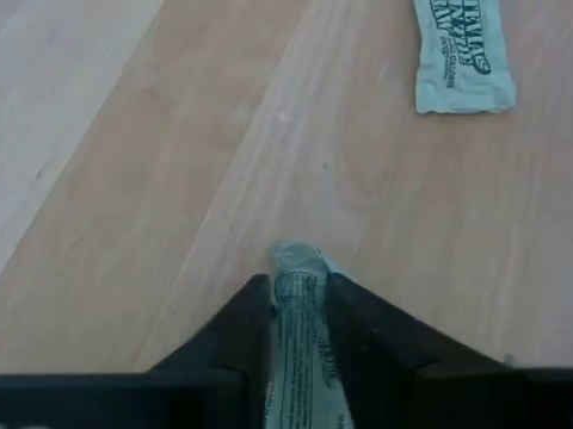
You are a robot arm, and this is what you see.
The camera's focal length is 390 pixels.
measured depth of the pale green paper sachet at (294,346) ... 9.5 cm
the light wooden butcher-block table at (112,179) camera depth ... 10.8 cm
pixel (306,103) range from camera ... 12.0 cm
pixel (134,279) z distance from camera ... 10.1 cm
Euclidean pixel (134,279)–the pale green paper sachet at (294,346) ... 4.6 cm
distance between the light wooden butcher-block table at (112,179) and pixel (279,41) ... 6.8 cm
